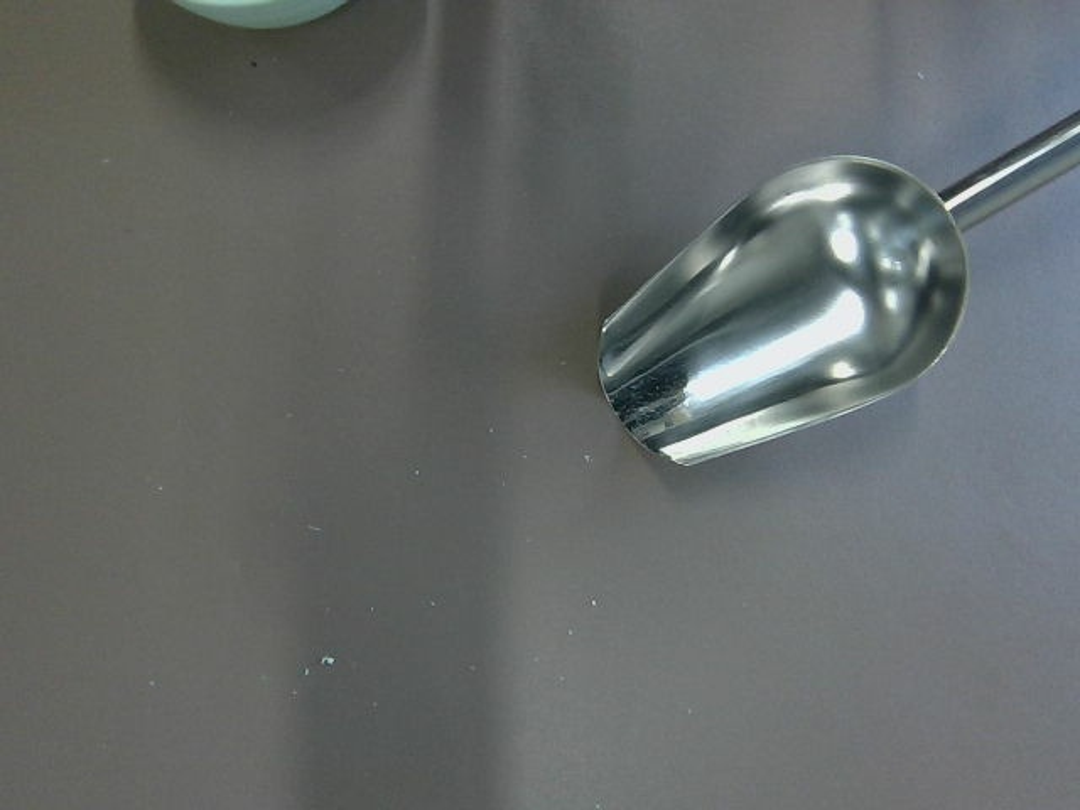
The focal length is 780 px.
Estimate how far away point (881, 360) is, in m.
0.312
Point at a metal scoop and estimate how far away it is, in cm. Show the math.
Position in the image: (815, 299)
Edges: (798, 166), (907, 383)
Apparent span = sqrt((907 - 798)^2 + (383 - 166)^2) = 243 px
Physical span: about 9.5 cm
Distance = focal length * physical span / apparent span = 780 * 9.5 / 243 = 30.5 cm
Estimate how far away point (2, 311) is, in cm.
35.4
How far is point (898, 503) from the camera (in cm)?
33.8
